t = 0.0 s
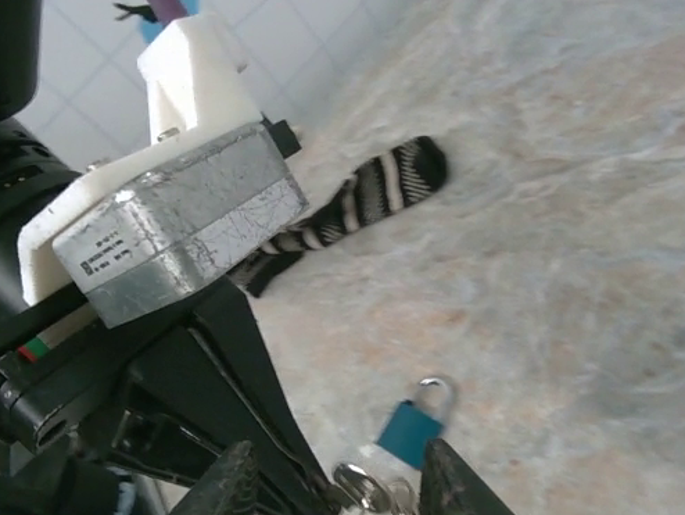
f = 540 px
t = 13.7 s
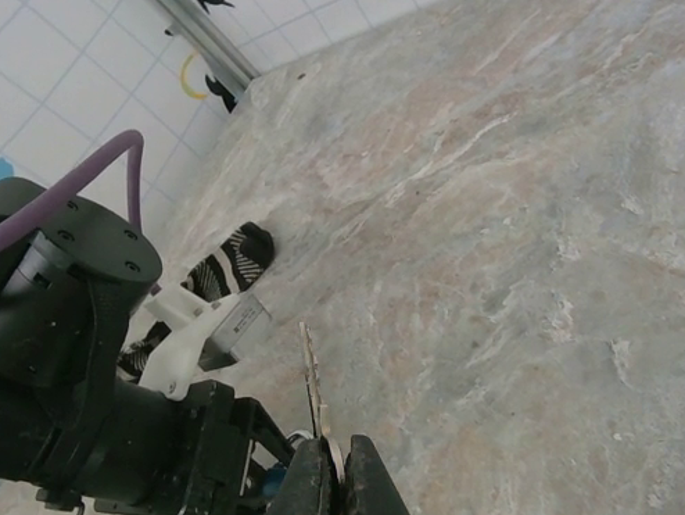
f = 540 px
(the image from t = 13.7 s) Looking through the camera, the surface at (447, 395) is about 0.310 metres away.
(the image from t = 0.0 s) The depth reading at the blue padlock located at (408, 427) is 0.364 metres.
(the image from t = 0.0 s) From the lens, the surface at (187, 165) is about 0.102 metres away.
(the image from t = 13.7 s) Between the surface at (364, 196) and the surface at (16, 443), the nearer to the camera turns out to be the surface at (16, 443).
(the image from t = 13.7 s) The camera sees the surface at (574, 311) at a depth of 0.291 metres.
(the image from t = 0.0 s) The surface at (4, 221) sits 0.161 metres from the camera.
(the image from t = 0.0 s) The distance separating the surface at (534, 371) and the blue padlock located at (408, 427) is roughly 0.091 metres.
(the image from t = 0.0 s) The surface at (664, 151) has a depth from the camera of 0.396 metres.
